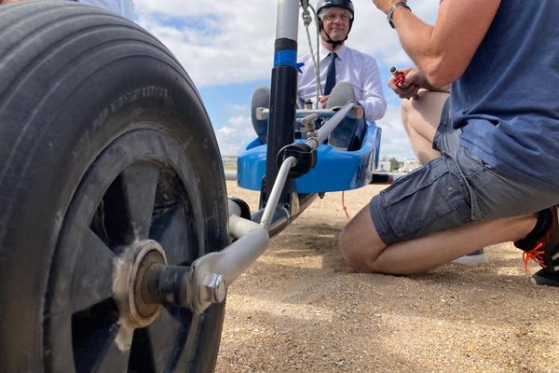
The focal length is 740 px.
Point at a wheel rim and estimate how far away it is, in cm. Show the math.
Pixel: (117, 241)
Opposite edges: (99, 370), (153, 131)
Apparent span = sqrt((153 - 99)^2 + (370 - 131)^2) = 245 px
True span ≈ 20.5 cm
Distance from the camera = focal length * true span / apparent span = 740 * 20.5 / 245 = 61.9 cm
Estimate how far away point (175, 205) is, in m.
0.685
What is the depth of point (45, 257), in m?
0.563
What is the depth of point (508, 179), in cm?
92.8
